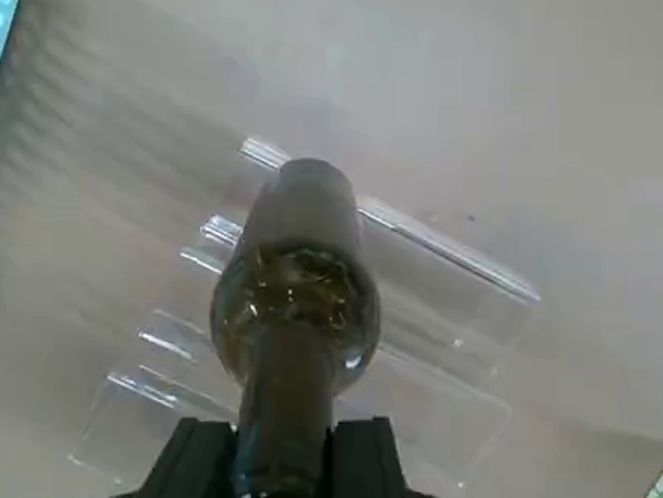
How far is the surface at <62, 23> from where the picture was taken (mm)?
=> 473 mm or so.
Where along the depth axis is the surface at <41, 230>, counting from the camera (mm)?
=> 510 mm from the camera.
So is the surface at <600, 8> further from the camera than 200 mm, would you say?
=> Yes.
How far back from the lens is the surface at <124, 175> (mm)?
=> The surface at <124, 175> sits about 501 mm away.
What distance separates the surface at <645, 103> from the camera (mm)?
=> 493 mm or so.
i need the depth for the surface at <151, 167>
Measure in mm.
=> Roughly 500 mm from the viewpoint.
